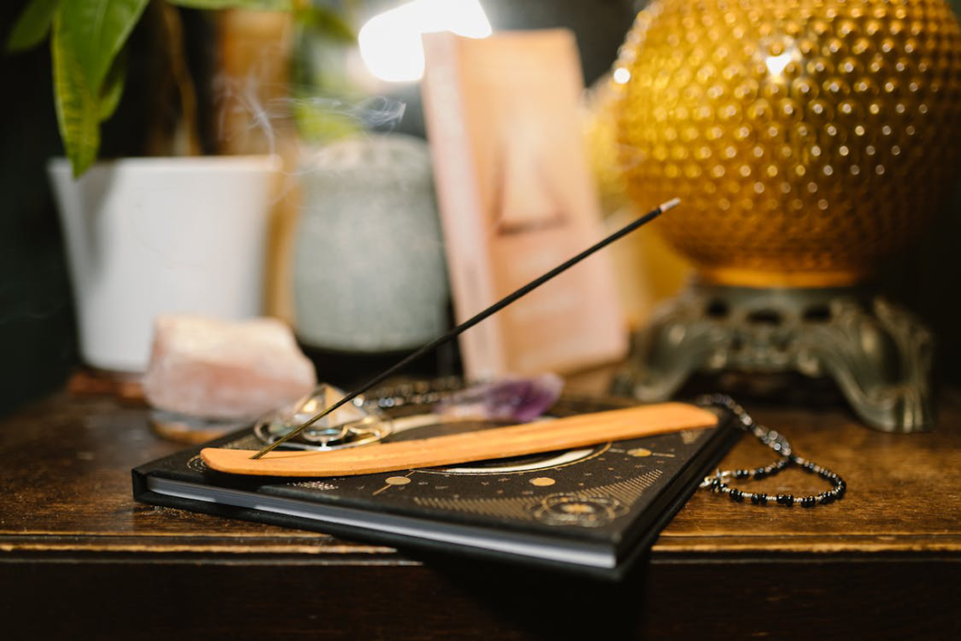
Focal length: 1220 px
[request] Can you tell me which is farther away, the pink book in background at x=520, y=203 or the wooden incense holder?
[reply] the pink book in background
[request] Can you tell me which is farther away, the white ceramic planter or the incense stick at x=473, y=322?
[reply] the white ceramic planter
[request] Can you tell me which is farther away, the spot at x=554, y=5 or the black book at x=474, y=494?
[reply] the spot at x=554, y=5
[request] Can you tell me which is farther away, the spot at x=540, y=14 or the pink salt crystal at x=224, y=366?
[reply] the spot at x=540, y=14
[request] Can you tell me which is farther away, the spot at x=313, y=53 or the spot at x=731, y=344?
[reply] the spot at x=313, y=53
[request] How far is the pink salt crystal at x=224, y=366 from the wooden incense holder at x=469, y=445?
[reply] 6.0 inches
